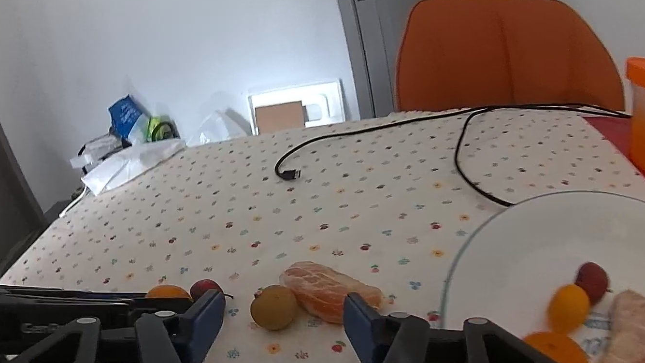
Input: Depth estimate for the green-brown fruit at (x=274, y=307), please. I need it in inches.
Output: 7.9 inches
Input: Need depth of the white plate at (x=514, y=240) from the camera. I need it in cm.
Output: 17.6 centimeters
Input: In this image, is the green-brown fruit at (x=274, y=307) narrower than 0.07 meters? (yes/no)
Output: Yes
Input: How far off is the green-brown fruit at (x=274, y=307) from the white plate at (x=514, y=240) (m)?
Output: 0.145 meters
